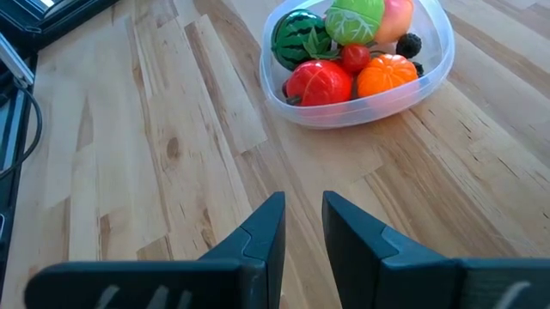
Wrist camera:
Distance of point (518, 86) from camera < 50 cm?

Yes.

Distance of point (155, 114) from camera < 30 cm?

No.

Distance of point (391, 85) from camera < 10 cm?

No.

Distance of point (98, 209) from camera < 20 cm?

No.

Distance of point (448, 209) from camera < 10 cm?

No.

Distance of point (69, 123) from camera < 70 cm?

Yes.

